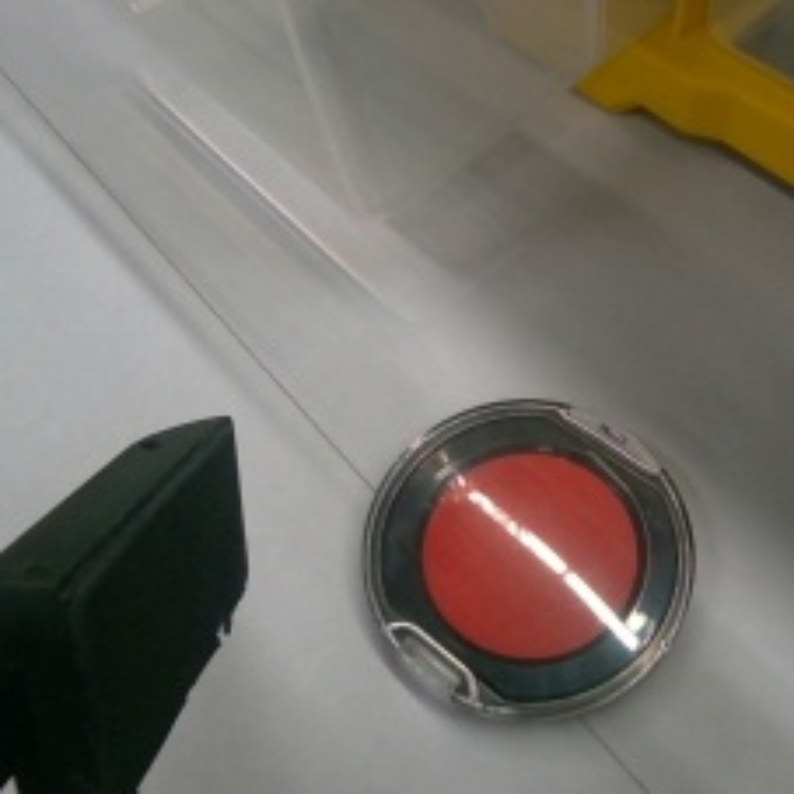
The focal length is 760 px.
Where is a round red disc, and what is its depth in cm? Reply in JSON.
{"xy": [533, 561], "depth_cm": 14.2}
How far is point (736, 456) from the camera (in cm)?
15.9
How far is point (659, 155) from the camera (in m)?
0.201
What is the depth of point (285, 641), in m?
0.146
